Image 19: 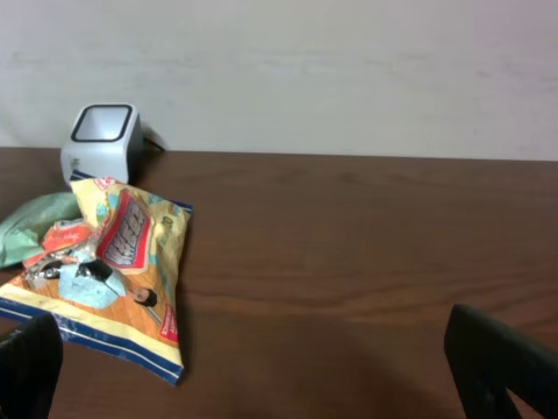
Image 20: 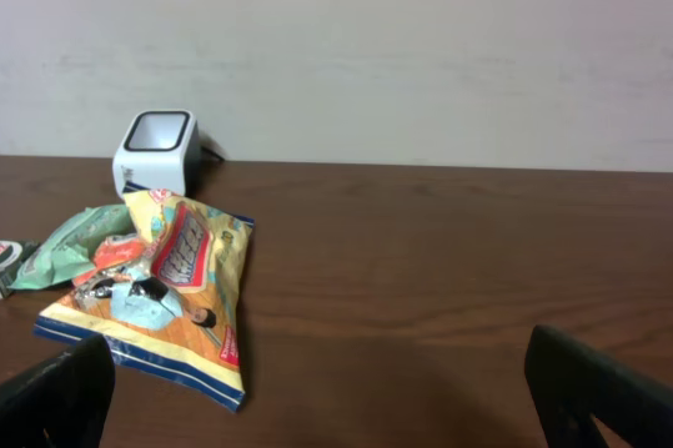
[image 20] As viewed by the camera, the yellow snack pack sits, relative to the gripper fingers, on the left.
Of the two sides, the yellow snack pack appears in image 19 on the left.
